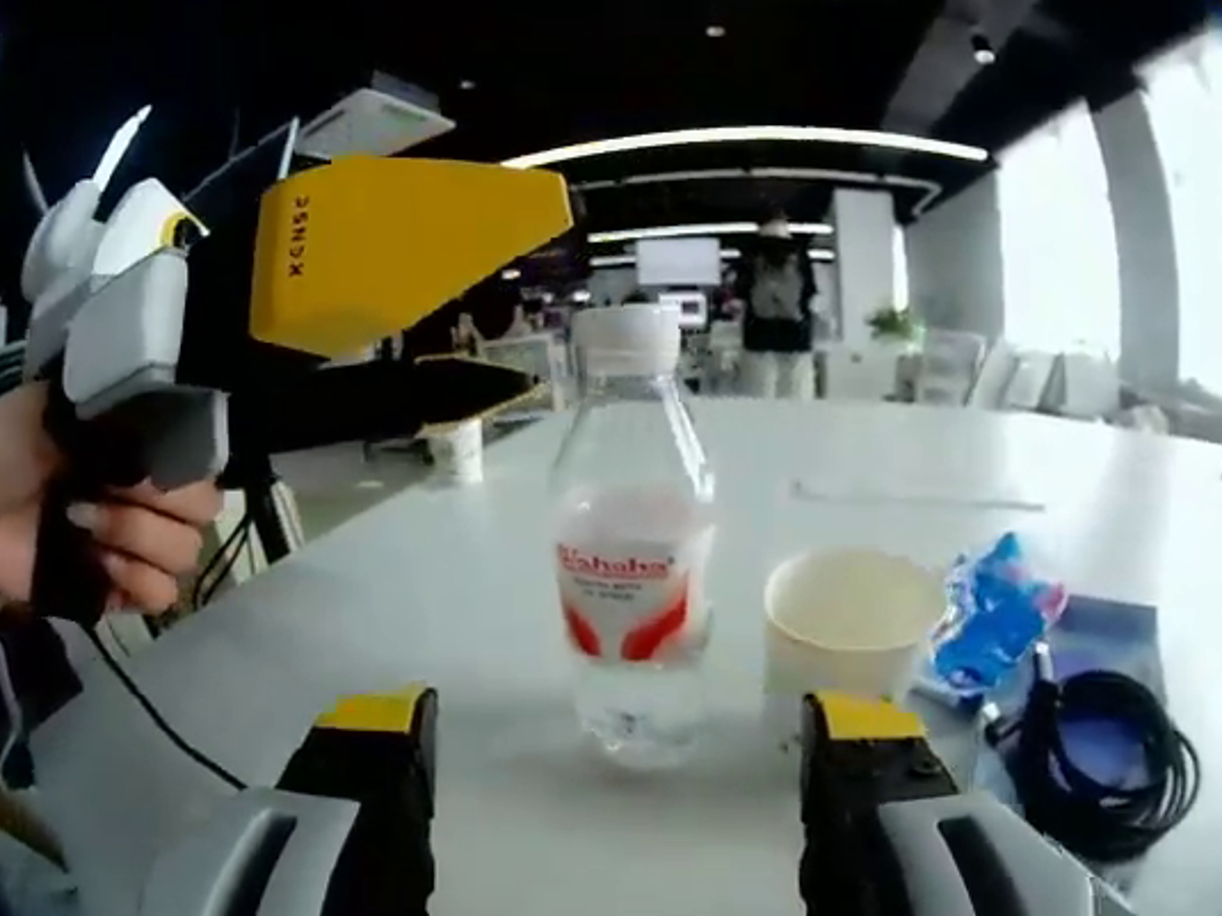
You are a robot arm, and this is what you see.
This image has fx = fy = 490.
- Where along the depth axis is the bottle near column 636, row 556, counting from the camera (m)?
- The camera is 0.141 m from the bottle near column 636, row 556.
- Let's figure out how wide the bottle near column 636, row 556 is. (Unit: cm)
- 5.0 cm
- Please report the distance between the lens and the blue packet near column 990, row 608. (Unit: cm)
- 20.5 cm from the camera.
